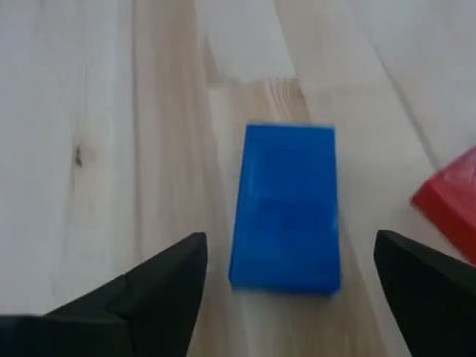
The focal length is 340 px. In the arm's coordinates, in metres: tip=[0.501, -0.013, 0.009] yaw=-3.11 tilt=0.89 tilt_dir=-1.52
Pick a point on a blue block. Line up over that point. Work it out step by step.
Blue block: at (285, 205)
Where the gripper would land: (296, 246)
Offset right in the image ≈ -0.003 m
Offset up in the image ≈ 0.013 m
Image right, in the arm's axes = (cos(yaw), sin(yaw)) = (cos(-3.11), sin(-3.11)) = (-1.000, -0.032)
Image up, in the arm's axes = (-sin(yaw), cos(yaw)) = (0.032, -1.000)
Move = offset right · image right + offset up · image up = -0.003 · (-1.000, -0.032) + 0.013 · (0.032, -1.000) = (0.003, -0.013) m
New position = tip + move = (0.501, -0.013) + (0.003, -0.013) = (0.504, -0.026) m
Distance to move = √(0.003² + (-0.013)²) = 0.013 m
Already lined up (within 0.02 m)? 0.013 < 0.02, so yes
